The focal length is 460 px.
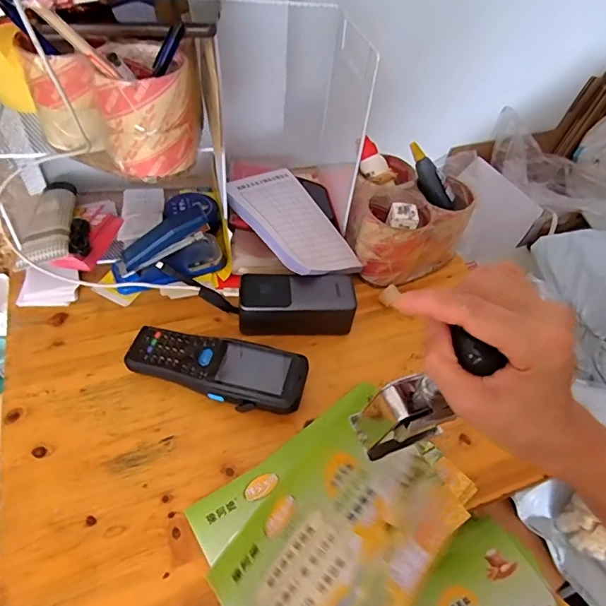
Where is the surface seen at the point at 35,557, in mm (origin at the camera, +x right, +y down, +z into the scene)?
(-211, 201, 362)

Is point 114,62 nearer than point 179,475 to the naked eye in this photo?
Yes

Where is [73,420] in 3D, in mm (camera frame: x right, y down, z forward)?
(-218, 112, 435)

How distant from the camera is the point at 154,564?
367 mm

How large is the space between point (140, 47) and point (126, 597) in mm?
464

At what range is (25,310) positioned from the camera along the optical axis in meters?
0.51

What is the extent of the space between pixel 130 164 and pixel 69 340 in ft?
0.67

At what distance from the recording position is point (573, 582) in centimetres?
63.0

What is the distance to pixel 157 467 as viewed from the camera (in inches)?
16.38

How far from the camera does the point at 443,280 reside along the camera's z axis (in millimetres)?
611

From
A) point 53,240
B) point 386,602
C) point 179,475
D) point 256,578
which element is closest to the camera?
point 256,578

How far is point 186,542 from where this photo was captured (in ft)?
1.25

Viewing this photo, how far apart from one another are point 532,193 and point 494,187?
9.5 centimetres

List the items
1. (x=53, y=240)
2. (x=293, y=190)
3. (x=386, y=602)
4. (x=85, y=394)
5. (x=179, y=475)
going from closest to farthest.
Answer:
1. (x=386, y=602)
2. (x=179, y=475)
3. (x=85, y=394)
4. (x=53, y=240)
5. (x=293, y=190)

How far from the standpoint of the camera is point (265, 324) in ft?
1.70

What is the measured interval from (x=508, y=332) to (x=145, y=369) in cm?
34.7

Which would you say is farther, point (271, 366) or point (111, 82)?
point (271, 366)

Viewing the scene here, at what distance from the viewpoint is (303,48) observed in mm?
787

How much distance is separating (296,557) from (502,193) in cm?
107.9

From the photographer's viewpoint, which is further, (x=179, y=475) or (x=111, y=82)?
(x=179, y=475)

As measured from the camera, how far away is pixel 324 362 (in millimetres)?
506

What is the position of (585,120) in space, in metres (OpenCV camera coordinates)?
(0.796, -0.515, 1.291)

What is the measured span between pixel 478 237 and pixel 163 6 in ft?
3.06
